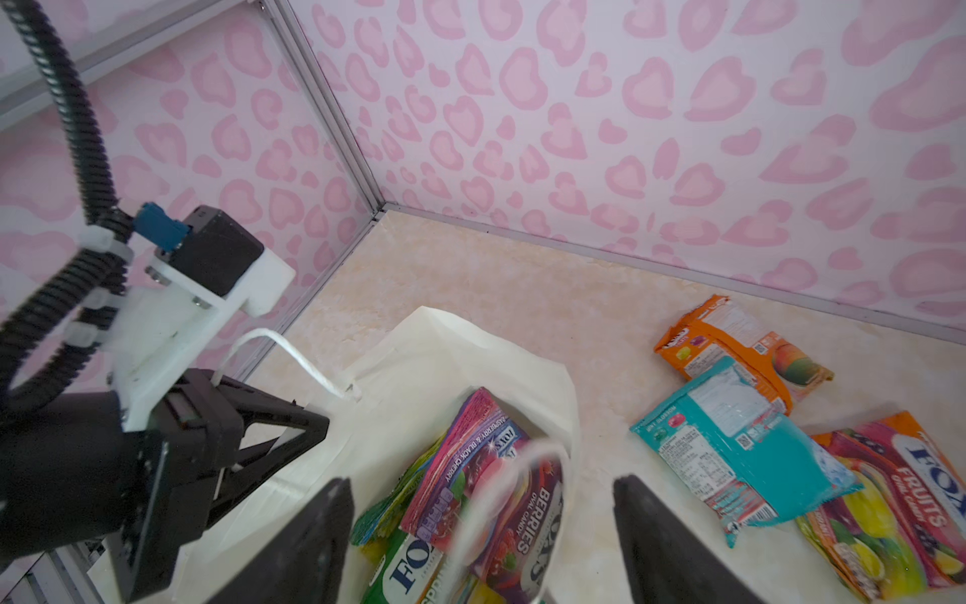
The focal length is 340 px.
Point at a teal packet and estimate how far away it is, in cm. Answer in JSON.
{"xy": [762, 474], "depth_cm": 33.4}
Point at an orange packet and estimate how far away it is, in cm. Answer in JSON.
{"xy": [716, 332], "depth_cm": 42.5}
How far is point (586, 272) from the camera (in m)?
0.557
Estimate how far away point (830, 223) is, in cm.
40.5
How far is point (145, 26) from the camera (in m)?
0.415
